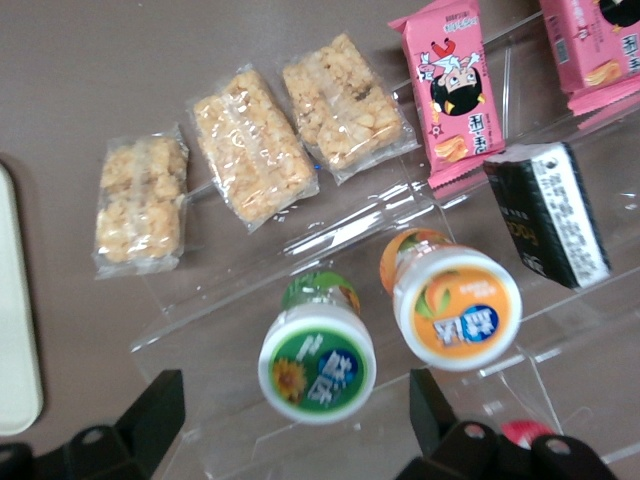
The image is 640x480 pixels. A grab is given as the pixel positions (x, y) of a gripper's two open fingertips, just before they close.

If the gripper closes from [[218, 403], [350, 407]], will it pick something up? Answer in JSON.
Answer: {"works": false, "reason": "slips"}

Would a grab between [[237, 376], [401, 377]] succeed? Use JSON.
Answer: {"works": true}

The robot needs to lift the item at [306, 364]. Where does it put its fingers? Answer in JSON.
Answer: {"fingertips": [[248, 335], [391, 349]]}

